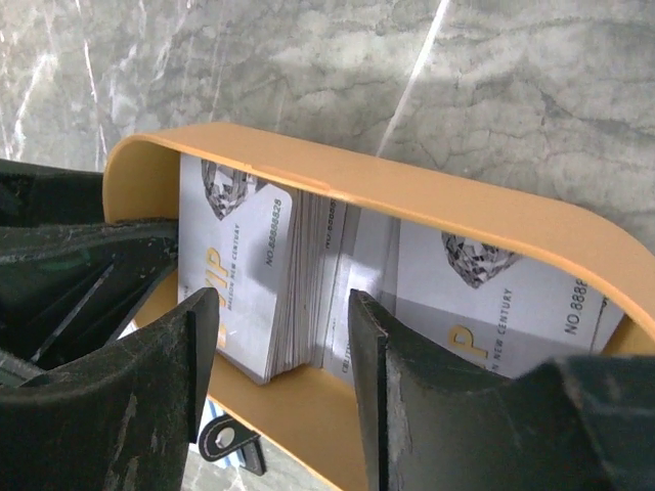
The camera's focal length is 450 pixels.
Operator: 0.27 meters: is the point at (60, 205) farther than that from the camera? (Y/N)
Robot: N
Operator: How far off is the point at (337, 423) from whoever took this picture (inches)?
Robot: 6.6
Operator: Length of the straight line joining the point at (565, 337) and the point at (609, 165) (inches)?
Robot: 1.7
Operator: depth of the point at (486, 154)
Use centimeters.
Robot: 12.6
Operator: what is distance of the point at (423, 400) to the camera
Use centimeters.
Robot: 6.1
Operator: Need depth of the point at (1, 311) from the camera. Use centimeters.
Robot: 14.1
